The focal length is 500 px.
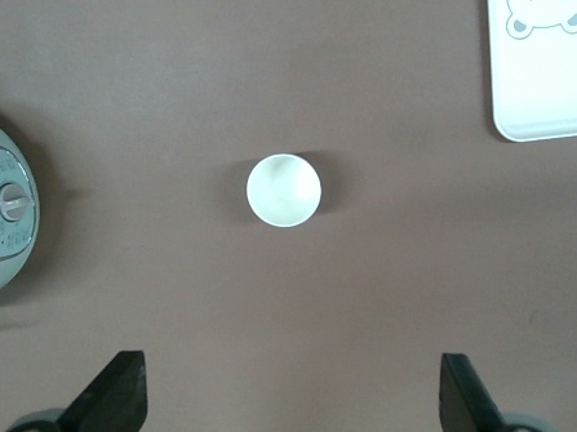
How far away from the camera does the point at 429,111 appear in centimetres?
57.2

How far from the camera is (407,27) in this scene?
55.2 centimetres

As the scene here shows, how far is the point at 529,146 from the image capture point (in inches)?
22.60

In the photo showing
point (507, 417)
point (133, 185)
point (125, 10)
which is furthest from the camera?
point (507, 417)

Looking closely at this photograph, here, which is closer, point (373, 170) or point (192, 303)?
point (373, 170)

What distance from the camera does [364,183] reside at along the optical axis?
0.597 m

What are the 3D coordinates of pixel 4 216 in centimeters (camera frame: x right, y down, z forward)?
(-28.9, -0.1, 53.0)

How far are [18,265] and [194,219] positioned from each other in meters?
0.200

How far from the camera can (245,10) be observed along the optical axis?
1.832ft

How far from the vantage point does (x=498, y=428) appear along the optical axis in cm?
11.2

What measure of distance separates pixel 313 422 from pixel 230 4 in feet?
1.759

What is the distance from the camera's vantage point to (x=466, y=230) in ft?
1.978

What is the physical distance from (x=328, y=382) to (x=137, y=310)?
0.861 ft

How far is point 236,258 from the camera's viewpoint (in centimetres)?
62.9

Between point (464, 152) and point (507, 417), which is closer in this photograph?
point (464, 152)

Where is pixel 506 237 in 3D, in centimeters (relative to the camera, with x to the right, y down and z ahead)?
(27.0, 2.7, 60.2)

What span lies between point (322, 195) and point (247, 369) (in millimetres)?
250

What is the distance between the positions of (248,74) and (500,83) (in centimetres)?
29.2

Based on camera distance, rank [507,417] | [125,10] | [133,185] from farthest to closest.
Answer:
1. [507,417]
2. [133,185]
3. [125,10]

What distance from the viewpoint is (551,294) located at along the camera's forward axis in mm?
616

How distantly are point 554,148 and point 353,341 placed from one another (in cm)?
34.4

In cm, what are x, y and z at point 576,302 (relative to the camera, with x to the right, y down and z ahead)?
(36.7, 11.1, 61.6)

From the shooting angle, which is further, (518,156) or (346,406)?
(346,406)
